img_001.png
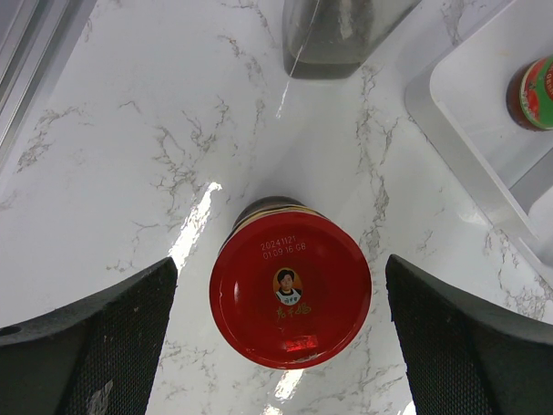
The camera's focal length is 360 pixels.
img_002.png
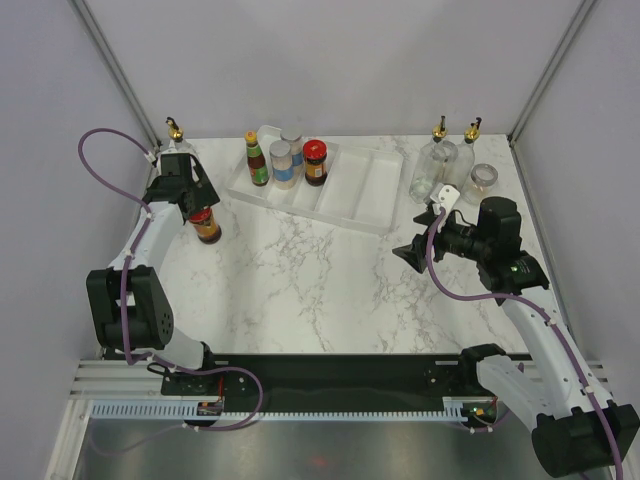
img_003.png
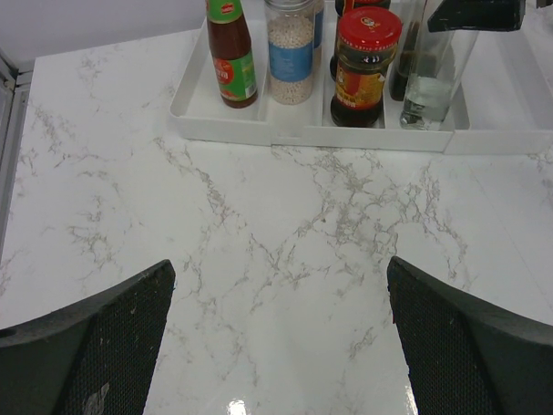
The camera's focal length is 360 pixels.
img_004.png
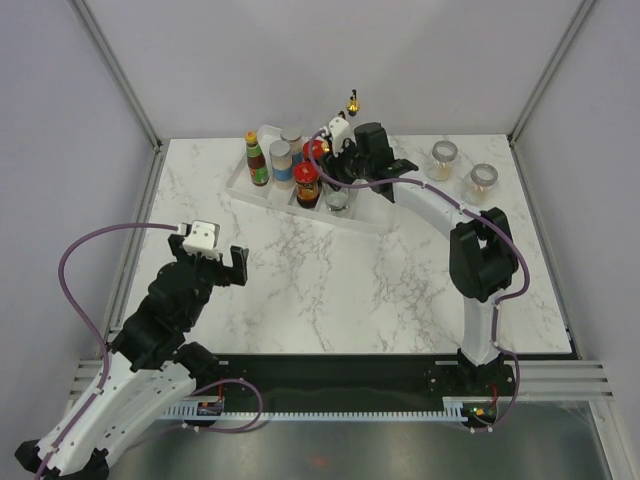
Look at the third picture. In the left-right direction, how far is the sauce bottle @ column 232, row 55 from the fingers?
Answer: left 5.9 centimetres
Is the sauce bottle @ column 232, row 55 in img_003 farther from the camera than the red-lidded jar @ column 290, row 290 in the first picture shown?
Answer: yes
